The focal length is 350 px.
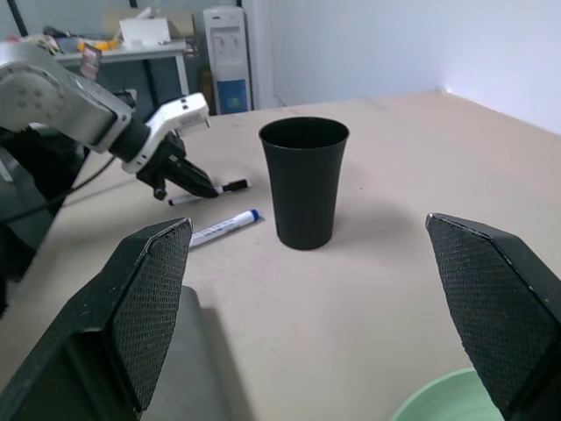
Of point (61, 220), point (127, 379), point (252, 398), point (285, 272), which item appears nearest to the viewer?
point (127, 379)

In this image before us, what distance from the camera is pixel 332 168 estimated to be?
0.309 m

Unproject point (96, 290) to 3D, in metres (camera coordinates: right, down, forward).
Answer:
(-0.033, 0.015, 0.063)

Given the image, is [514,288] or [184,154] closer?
[514,288]

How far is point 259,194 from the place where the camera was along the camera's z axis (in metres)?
0.434

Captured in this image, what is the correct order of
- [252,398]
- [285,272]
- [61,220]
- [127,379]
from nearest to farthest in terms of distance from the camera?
[127,379] < [252,398] < [285,272] < [61,220]

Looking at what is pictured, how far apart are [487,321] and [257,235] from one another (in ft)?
0.976

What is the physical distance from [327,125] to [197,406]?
0.261m

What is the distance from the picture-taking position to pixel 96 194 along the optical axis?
46.1 cm

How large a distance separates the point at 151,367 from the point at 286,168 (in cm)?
24.8

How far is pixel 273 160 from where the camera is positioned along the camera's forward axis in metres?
0.308

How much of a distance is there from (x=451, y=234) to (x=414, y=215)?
1.002ft

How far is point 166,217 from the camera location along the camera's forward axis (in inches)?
15.74

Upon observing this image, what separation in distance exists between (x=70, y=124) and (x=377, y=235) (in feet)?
1.059

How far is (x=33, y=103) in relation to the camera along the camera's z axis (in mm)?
306

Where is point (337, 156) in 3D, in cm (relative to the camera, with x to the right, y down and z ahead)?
(5.3, -4.8, 30.3)

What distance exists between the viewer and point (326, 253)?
1.093ft

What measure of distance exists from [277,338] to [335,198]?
14.6cm

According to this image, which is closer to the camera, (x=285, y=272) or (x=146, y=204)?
(x=285, y=272)

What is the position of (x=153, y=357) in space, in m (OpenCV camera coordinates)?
(-0.026, 0.031, 0.073)

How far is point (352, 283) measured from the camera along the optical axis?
29.6cm

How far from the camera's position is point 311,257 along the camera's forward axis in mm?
328

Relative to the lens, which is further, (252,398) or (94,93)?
(94,93)
